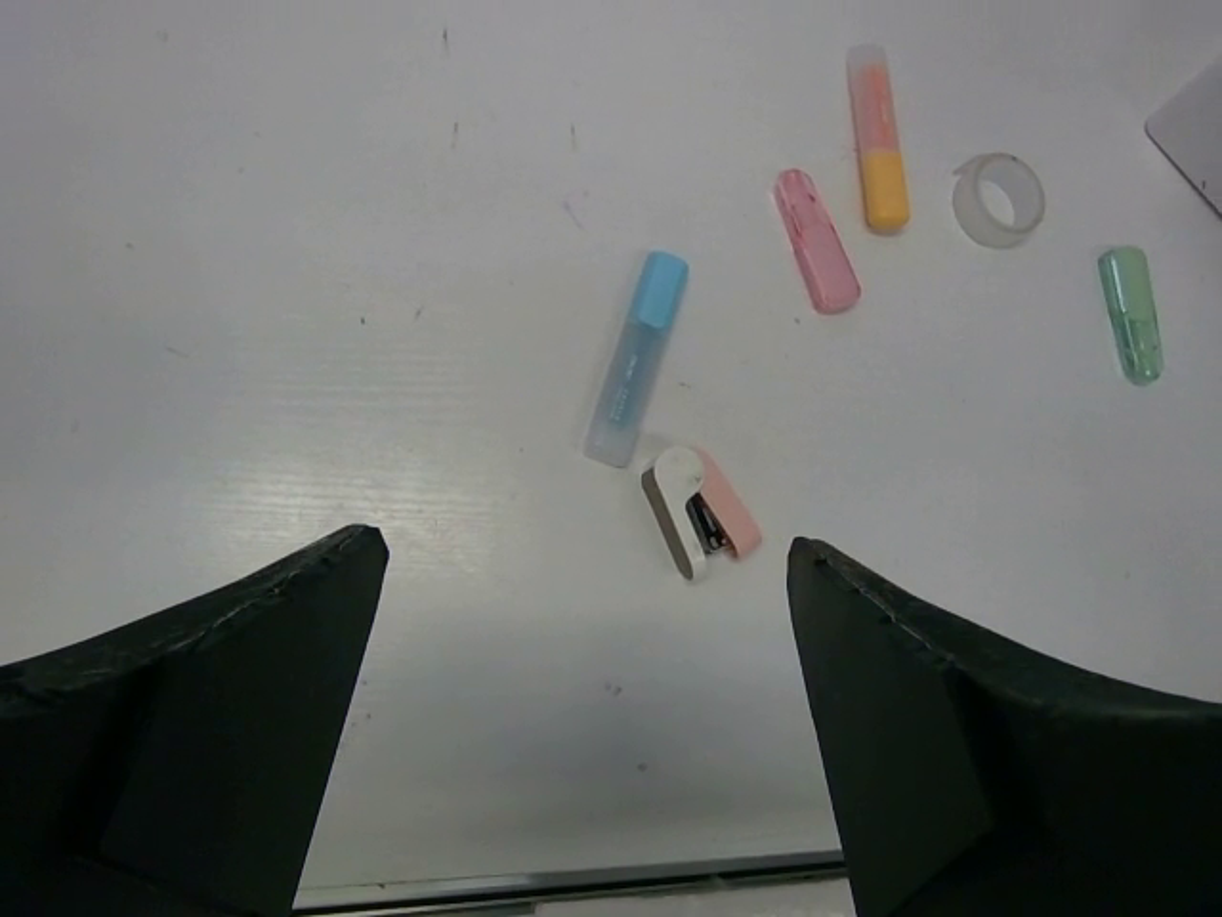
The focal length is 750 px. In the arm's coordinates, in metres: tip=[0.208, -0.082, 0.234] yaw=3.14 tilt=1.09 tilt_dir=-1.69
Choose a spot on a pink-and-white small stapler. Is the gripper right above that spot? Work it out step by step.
Pink-and-white small stapler: pixel (701, 514)
Where the gripper would land: (505, 587)
Error right in the picture ≈ 0.093 m
Error up in the picture ≈ 0.036 m
Picture right, in the arm's axes = (cos(yaw), sin(yaw)) = (cos(3.14), sin(3.14)) = (-1.000, 0.002)
Picture up, in the arm's axes = (-sin(yaw), cos(yaw)) = (-0.002, -1.000)
Move = error right × picture right + error up × picture up = 0.093 × (-1.000, 0.002) + 0.036 × (-0.002, -1.000) = (-0.093, -0.036) m
Target = tip + move = (0.208, -0.082) + (-0.093, -0.036) = (0.115, -0.118) m
Length of the move = √((-0.093)² + (-0.036)²) = 0.100 m
Lined up (within 0.02 m)? 0.100 ≥ 0.02, so no
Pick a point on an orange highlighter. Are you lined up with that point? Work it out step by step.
Orange highlighter: pixel (884, 190)
Where the gripper would land: (505, 587)
Error right in the picture ≈ 0.206 m
Error up in the picture ≈ 0.225 m
Picture right, in the arm's axes = (cos(yaw), sin(yaw)) = (cos(3.14), sin(3.14)) = (-1.000, 0.002)
Picture up, in the arm's axes = (-sin(yaw), cos(yaw)) = (-0.002, -1.000)
Move = error right × picture right + error up × picture up = 0.206 × (-1.000, 0.002) + 0.225 × (-0.002, -1.000) = (-0.206, -0.225) m
Target = tip + move = (0.208, -0.082) + (-0.206, -0.225) = (0.002, -0.307) m
Length of the move = √((-0.206)² + (-0.225)²) = 0.305 m
Lined up (within 0.02 m)? 0.305 ≥ 0.02, so no
